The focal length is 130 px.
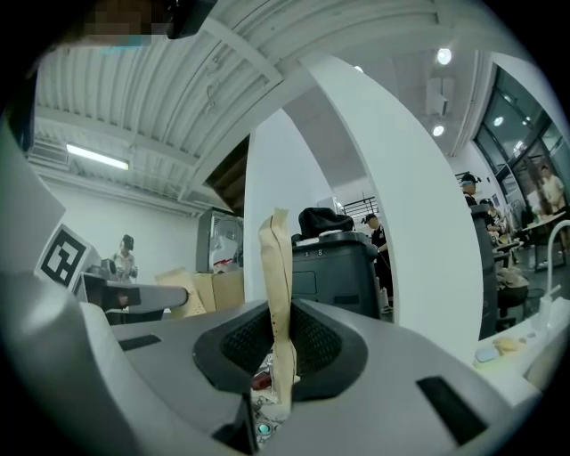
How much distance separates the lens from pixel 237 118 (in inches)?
43.37

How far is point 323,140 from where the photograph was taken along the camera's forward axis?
4162 millimetres

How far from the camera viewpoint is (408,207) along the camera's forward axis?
23.2cm

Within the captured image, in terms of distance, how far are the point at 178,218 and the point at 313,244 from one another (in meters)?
3.370

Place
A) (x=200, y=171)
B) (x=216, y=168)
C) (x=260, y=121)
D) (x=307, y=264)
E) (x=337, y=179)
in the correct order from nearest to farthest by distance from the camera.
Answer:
1. (x=307, y=264)
2. (x=260, y=121)
3. (x=200, y=171)
4. (x=216, y=168)
5. (x=337, y=179)

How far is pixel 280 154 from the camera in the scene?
1529 millimetres

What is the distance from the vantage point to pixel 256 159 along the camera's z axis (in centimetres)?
111.6

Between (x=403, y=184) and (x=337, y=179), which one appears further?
(x=337, y=179)

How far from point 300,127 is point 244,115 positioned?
12.220 ft

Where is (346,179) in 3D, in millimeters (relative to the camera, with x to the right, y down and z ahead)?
(2771, -2323, 5553)

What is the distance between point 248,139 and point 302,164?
35.73 inches

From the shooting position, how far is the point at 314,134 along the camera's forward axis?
4028 millimetres

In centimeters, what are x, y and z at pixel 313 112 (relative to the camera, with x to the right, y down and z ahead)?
(88.2, -368.5, 334.5)

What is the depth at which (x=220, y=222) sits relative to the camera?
1635mm

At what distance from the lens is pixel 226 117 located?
1.194 m

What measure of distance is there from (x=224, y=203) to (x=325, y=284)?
229.7 cm

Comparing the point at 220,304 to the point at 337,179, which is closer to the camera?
the point at 220,304

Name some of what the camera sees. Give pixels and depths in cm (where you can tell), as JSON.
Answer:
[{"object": "tan paper strip", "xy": [278, 294], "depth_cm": 9.0}, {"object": "person", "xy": [123, 256]}]
